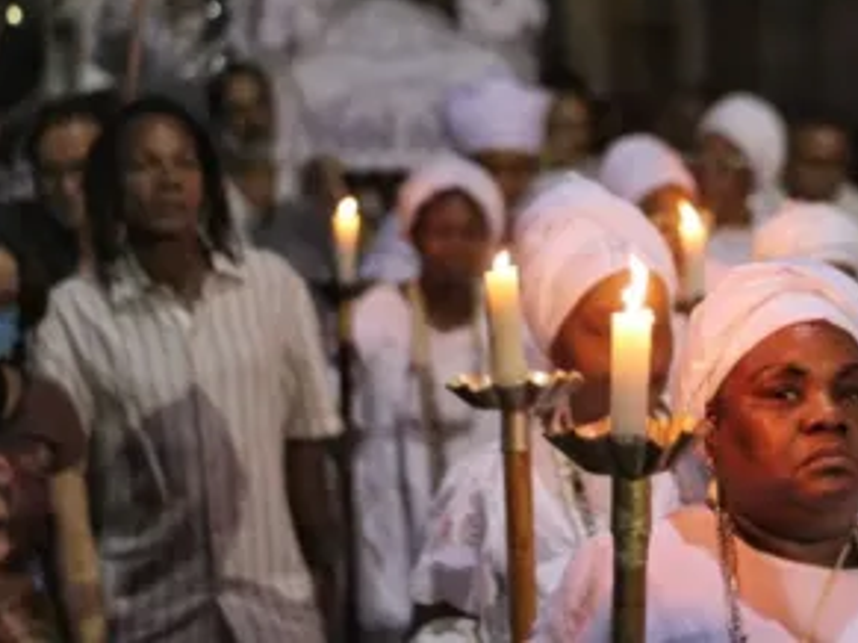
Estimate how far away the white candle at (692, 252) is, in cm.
731.2
